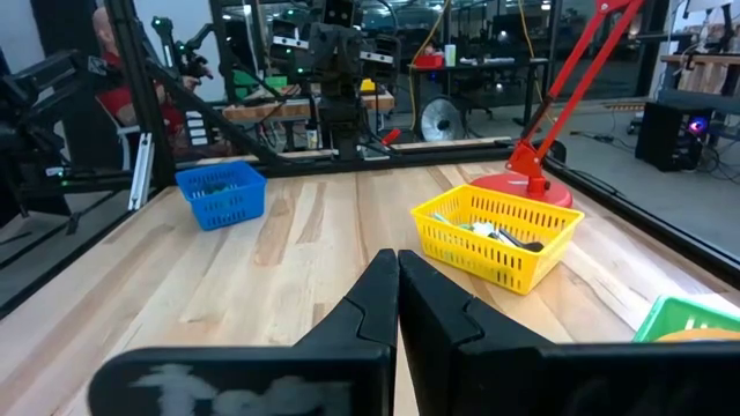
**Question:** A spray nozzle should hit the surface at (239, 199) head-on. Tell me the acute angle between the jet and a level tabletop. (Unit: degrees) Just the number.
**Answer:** 3

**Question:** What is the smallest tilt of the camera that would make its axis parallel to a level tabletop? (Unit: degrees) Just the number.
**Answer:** 25

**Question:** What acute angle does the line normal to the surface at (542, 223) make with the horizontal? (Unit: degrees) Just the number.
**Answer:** 14

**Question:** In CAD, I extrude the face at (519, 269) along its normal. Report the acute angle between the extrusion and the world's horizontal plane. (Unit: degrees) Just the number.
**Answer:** 8

